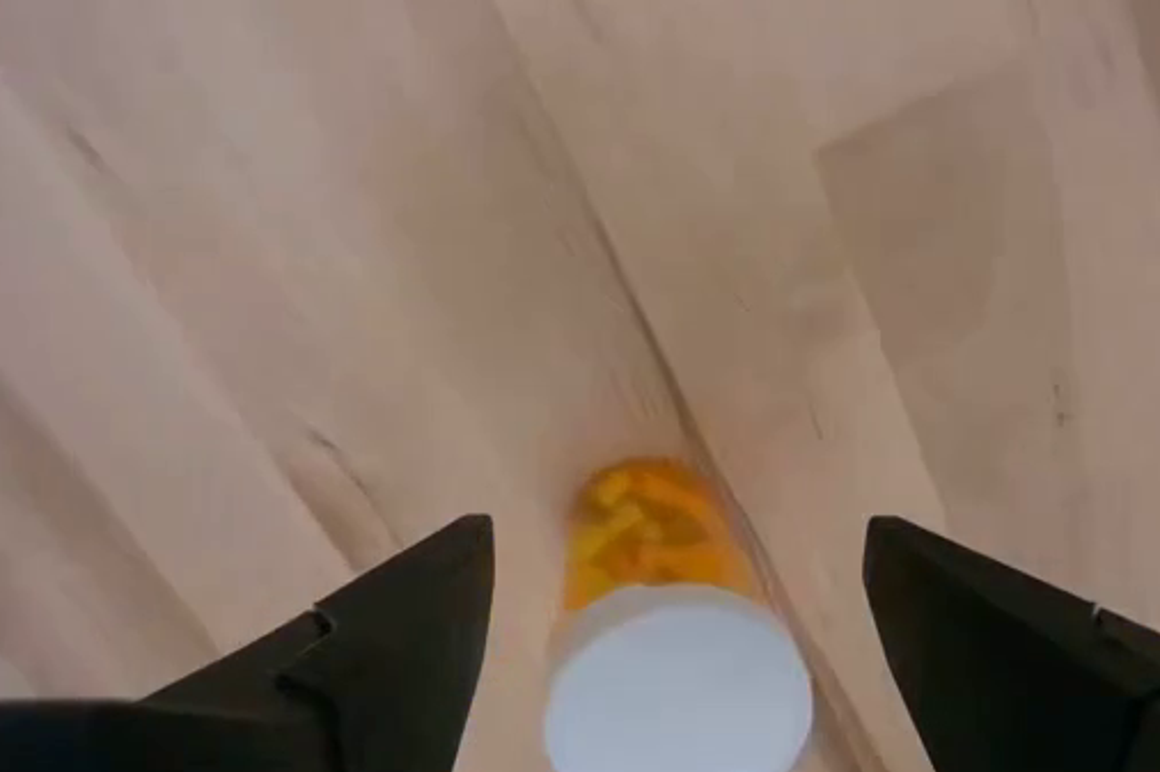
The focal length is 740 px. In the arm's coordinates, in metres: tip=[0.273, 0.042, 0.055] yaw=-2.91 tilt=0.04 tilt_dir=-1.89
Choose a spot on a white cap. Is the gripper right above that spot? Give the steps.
White cap: at (677, 722)
Where the gripper would land: (658, 401)
Offset right in the image: about 0.000 m
Offset up in the image: about -0.032 m
Image right, in the arm's axes = (cos(yaw), sin(yaw)) = (cos(-2.91), sin(-2.91)) = (-0.973, -0.230)
Image up, in the arm's axes = (-sin(yaw), cos(yaw)) = (0.230, -0.973)
Move = offset right * image right + offset up * image up = 0.000 * (-0.973, -0.230) + (-0.032) * (0.230, -0.973) = (-0.007, 0.031) m
Goal = tip + move = (0.273, 0.042) + (-0.007, 0.031) = (0.266, 0.073) m
Distance to move = sqrt((-0.007)^2 + 0.031^2) = 0.032 m
Lined up (within 0.02 m)? 0.032 >= 0.02, so no
